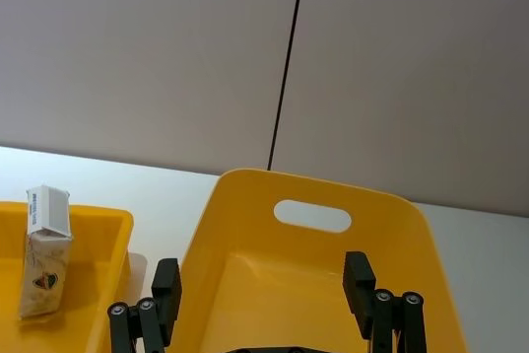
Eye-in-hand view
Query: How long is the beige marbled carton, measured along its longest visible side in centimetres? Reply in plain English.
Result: It's 12.2 cm long.
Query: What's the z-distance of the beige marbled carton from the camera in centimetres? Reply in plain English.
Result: Around 31.8 cm.
